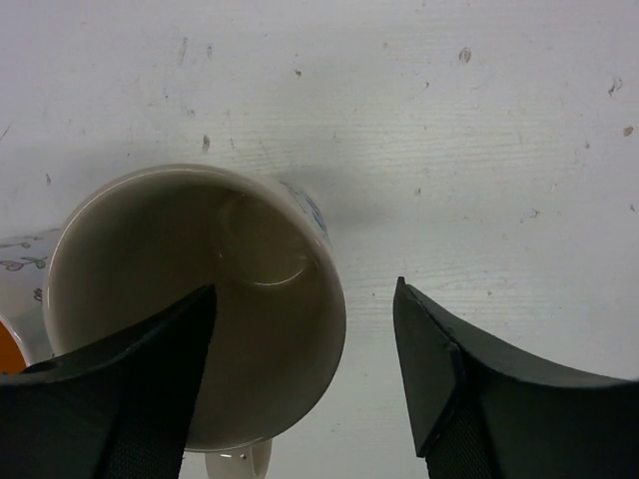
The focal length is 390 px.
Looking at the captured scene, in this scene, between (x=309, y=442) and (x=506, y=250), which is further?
(x=309, y=442)

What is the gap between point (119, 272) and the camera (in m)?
0.133

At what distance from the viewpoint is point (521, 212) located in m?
0.241

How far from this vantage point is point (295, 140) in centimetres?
23.6

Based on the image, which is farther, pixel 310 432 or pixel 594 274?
pixel 310 432

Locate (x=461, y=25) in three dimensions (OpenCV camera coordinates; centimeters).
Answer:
(7.7, -12.4, 22.0)

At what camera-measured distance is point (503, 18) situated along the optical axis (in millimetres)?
218

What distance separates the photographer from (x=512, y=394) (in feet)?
0.205

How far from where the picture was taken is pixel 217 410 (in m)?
0.132

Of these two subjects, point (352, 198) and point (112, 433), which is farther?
point (352, 198)

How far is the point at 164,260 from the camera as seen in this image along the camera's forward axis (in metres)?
0.163

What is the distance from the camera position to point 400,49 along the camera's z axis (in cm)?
22.3

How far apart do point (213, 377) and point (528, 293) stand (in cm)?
20.5

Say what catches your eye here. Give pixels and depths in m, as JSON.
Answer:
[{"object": "cream patterned mug", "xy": [268, 339], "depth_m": 0.171}]

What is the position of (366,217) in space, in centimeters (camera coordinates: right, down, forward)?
(2.6, -1.6, 24.4)

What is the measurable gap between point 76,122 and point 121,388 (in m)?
0.221

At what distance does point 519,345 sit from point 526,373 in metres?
0.222

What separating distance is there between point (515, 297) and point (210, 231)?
0.196 metres
